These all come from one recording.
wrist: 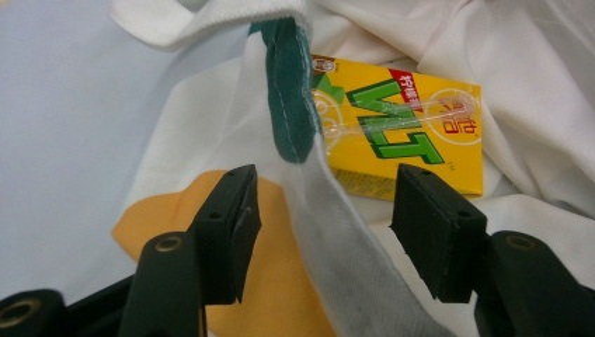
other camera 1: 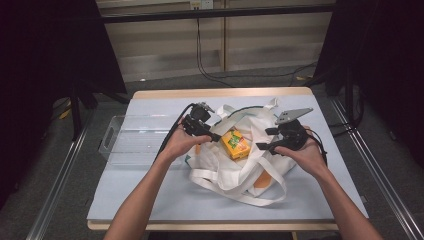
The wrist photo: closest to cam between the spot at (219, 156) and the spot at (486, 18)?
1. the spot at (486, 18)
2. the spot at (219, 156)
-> 2
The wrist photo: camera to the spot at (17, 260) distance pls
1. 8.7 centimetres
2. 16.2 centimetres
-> 2
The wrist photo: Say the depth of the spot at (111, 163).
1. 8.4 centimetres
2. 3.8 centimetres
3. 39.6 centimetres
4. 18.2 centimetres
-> 4
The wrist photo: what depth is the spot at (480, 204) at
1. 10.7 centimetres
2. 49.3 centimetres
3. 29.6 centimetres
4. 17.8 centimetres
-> 4
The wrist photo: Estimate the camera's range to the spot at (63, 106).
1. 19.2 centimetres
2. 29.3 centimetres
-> 1
